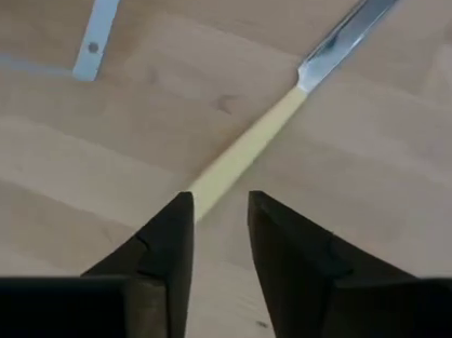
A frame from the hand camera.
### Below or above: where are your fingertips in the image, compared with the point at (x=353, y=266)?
In the image, the fingertips are above the point at (x=353, y=266).

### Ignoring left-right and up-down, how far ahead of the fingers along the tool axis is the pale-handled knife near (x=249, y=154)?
11.7 cm more.

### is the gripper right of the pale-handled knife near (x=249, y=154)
no

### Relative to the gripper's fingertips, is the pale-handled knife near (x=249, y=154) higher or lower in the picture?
The pale-handled knife near (x=249, y=154) is higher in the picture.

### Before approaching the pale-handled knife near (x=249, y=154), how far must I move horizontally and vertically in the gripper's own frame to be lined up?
It's 3.1 cm right and 3.1 cm down in the gripper's frame.

